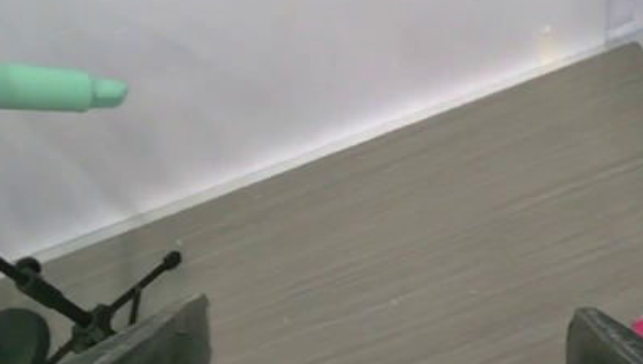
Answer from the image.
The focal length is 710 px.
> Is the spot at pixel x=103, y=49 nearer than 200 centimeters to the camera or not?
Yes
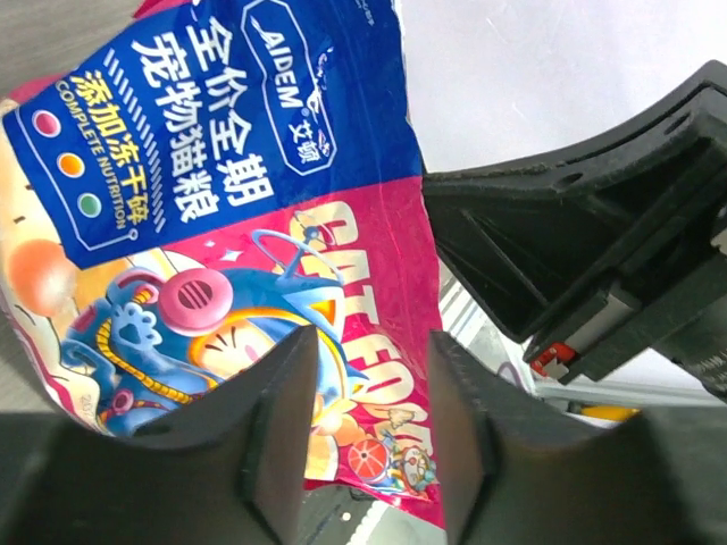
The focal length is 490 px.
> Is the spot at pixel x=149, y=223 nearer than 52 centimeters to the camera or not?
Yes
